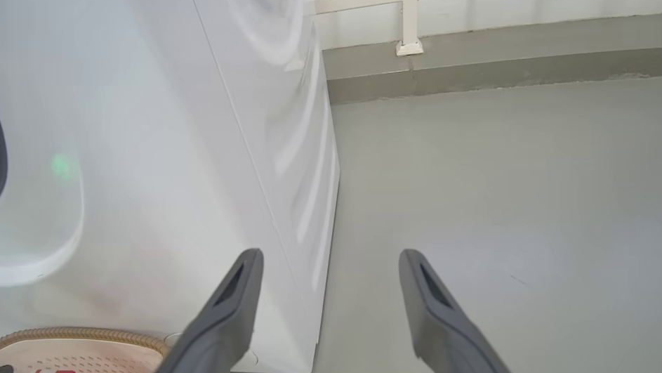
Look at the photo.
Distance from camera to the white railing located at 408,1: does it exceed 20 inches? Yes.
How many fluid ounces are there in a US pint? 16 fluid ounces
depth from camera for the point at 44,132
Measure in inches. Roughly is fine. 9
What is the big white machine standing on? The big white machine is standing on a smooth grey floor.
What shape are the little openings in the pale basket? They are small and roundish.
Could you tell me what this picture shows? A two-fingered gripper reaches over a grey floor beside a large white machine, with part of a pale basket in the lower left corner and a low ledge along the far wall.
